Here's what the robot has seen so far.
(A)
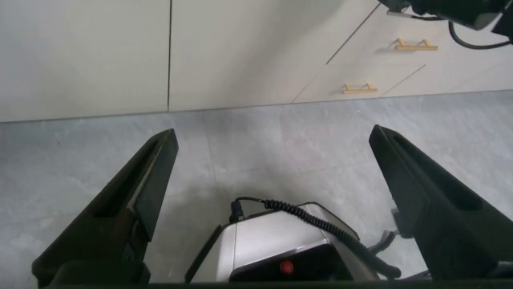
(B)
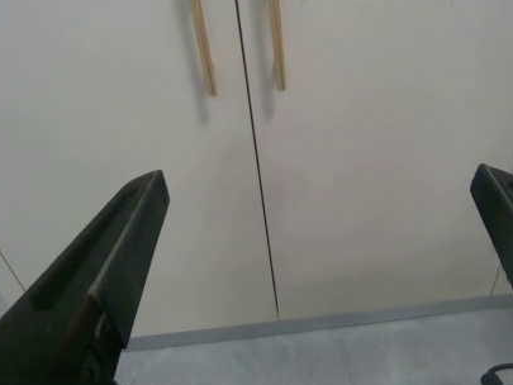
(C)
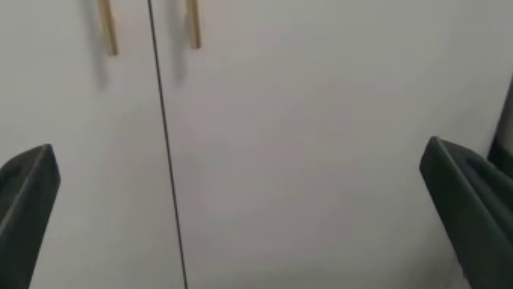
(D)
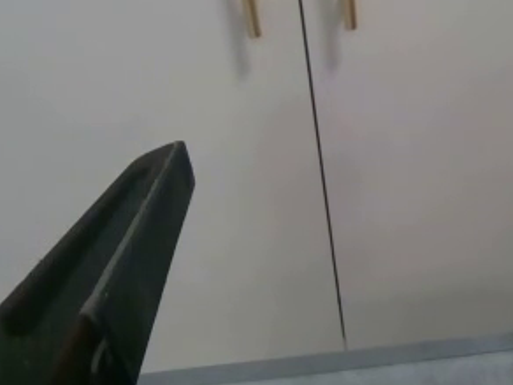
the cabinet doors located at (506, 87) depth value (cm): 54.2
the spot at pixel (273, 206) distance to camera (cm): 64.9
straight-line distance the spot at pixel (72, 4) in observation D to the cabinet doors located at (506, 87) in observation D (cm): 40.9
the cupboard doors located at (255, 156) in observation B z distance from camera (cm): 58.8
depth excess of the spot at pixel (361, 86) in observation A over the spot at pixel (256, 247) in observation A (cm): 41.8
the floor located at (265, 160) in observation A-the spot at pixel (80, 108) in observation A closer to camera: spot at pixel (80, 108) in observation A
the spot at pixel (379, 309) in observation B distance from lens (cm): 78.5
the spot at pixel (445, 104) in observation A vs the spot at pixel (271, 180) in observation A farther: spot at pixel (445, 104) in observation A
